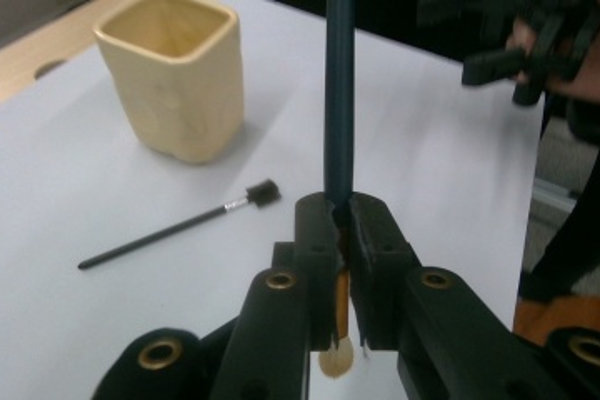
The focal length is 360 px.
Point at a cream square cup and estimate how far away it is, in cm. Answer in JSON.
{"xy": [167, 39], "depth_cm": 30.9}
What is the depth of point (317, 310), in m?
0.077
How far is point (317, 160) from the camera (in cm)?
34.2
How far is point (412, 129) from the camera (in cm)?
38.1
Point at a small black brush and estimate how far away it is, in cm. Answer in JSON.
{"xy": [262, 194], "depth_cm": 31.0}
